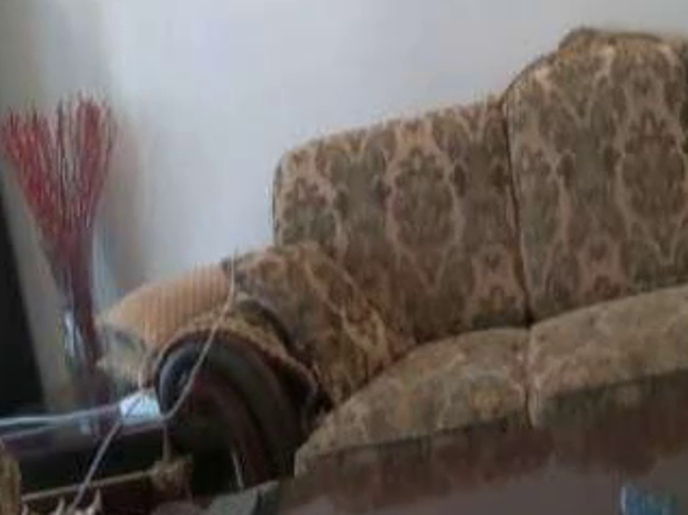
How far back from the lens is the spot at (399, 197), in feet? 6.8 ft
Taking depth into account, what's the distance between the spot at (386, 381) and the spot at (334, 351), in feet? 0.4 ft
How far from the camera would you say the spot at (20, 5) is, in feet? 9.0 ft
